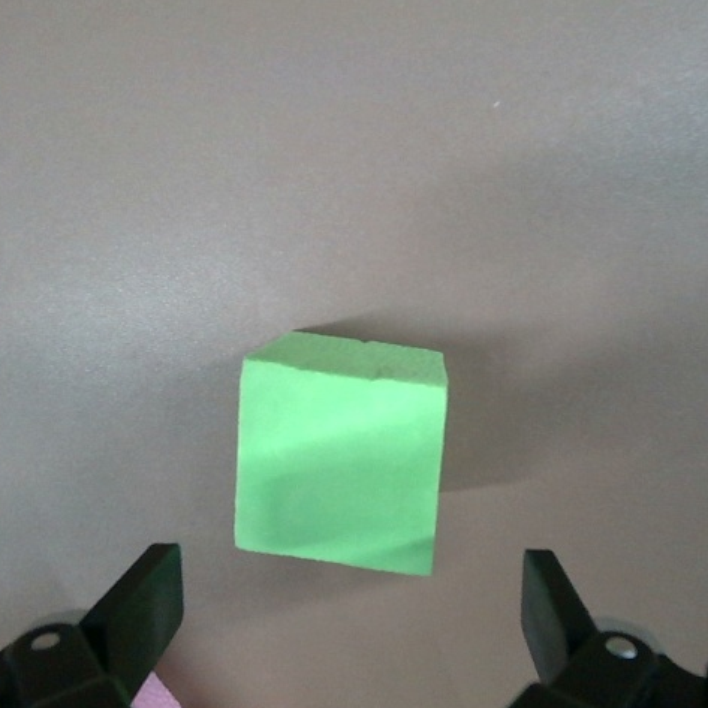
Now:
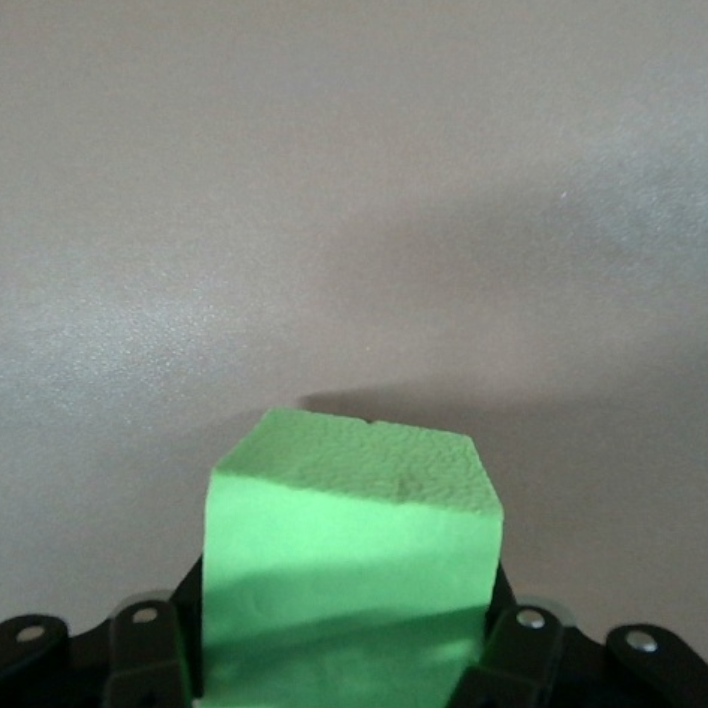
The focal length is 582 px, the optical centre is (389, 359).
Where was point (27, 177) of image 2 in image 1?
[50, 130]
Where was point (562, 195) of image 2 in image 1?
[496, 105]
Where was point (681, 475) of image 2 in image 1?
[619, 346]
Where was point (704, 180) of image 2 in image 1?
[622, 80]
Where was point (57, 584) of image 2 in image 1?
[106, 468]
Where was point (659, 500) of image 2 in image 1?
[600, 369]
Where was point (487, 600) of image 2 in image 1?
on the gripper
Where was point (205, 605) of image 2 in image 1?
on the gripper
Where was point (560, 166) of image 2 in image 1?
[493, 80]
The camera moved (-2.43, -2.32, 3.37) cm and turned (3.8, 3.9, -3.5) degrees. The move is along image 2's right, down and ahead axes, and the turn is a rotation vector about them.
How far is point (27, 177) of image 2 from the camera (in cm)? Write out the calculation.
Same point in image 1: (50, 130)
Lens distortion: small
Corrected for the turn = (50, 130) rotated by (-3.8, -3.9, 3.5) degrees = (18, 143)
Shift in y = 143 - 177 = -34 px
Pixels from centre = 143 - 359 = -216 px
Depth = (focal length × move down - pixels from centre × move ahead) / shift = (582 × (-2.32) - (-216) × 3.37) / (-34) = (-1350.24 - (-727.92)) / (-34) = -622.32 / (-34) = 18.3 cm
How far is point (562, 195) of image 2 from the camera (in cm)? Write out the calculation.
Same point in image 1: (496, 105)
Lens distortion: small
Corrected for the turn = (496, 105) rotated by (-3.8, -3.9, 3.5) degrees = (467, 158)
Shift in x = 467 - 562 = -95 px
Pixels from centre = 467 - 389 = 78 px
Depth = (focal length × move right - pixels from centre × move ahead) / shift = (582 × (-2.43) - 78 × 3.37) / (-95) = (-1414.26 - 262.86) / (-95) = -1677.12 / (-95) = 17.7 cm
